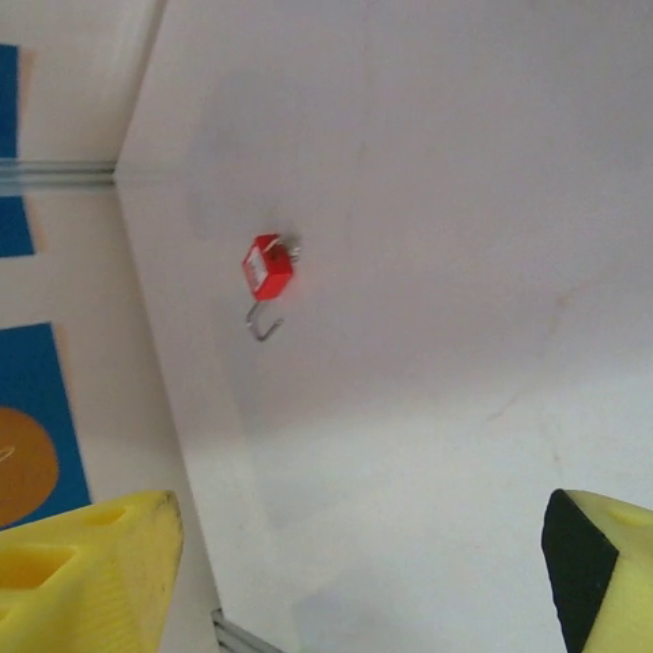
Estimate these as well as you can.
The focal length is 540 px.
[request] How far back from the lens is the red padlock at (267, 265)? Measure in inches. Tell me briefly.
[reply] The distance between the lens and the red padlock at (267, 265) is 16.7 inches.
